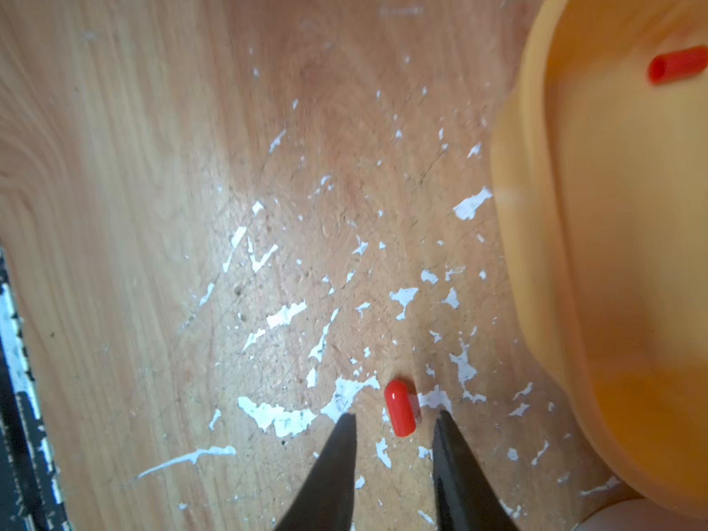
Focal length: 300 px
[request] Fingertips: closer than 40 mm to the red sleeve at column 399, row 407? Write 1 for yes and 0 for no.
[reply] 0
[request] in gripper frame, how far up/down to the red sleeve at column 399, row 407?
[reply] down 37 mm
